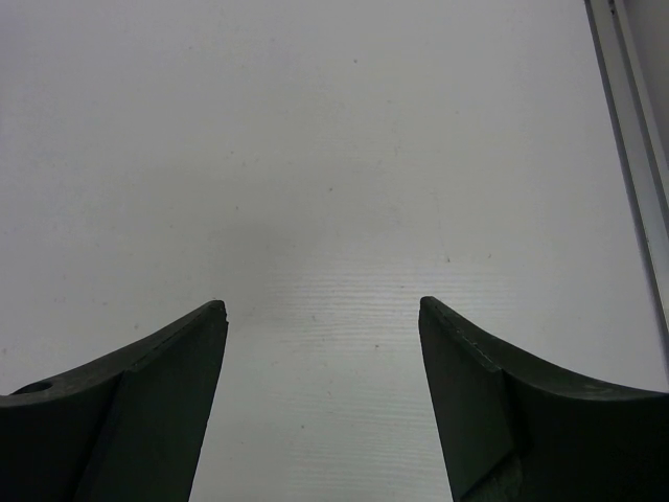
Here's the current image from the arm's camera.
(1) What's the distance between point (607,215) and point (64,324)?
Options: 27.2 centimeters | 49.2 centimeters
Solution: 49.2 centimeters
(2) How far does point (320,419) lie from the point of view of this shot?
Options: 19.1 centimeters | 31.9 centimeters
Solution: 31.9 centimeters
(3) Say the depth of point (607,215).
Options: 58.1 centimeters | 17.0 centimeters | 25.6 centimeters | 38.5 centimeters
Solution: 38.5 centimeters
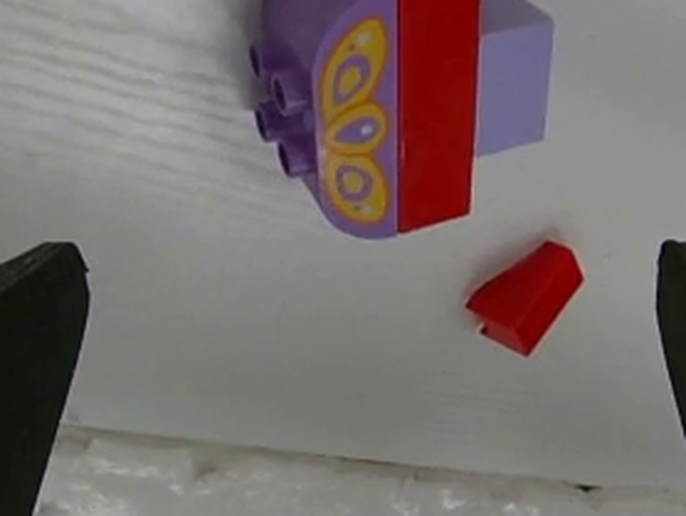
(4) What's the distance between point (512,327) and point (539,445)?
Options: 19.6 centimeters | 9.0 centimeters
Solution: 9.0 centimeters
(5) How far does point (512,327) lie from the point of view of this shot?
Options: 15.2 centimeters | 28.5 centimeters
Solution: 28.5 centimeters
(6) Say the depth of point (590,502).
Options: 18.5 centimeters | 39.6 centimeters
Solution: 39.6 centimeters
